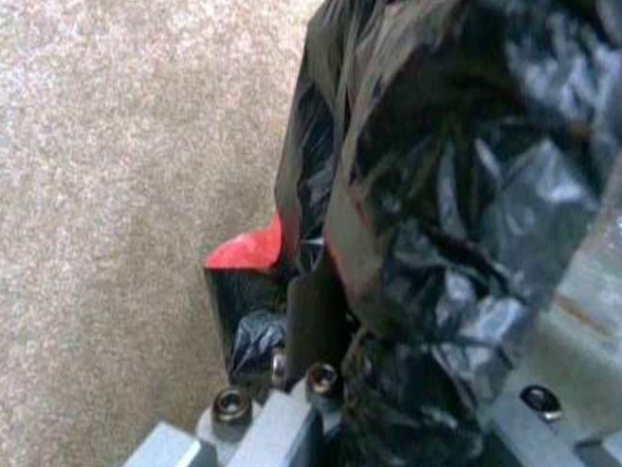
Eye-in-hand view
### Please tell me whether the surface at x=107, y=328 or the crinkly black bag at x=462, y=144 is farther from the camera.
the surface at x=107, y=328

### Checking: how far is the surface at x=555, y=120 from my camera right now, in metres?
around 0.054m

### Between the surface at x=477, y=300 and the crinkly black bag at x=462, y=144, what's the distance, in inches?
around 0.6in

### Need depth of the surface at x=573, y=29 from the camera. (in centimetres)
around 5.3cm

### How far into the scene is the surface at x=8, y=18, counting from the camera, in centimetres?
around 32.0cm

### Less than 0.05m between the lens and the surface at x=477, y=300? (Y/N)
N

